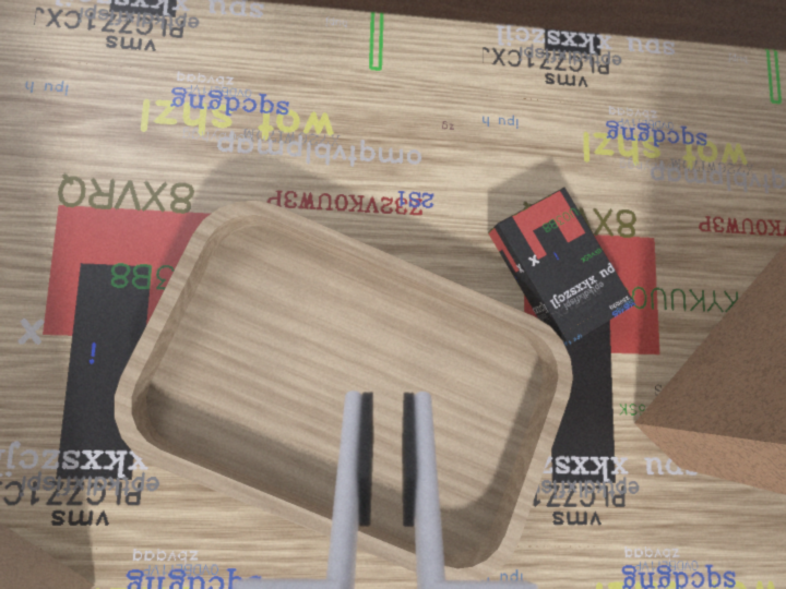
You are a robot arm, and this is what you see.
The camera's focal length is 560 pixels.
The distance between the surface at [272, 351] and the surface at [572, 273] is 128 millimeters.
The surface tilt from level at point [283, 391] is 0°.
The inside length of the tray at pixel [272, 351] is 148 millimeters.
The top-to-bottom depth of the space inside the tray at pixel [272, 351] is 17 millimeters.
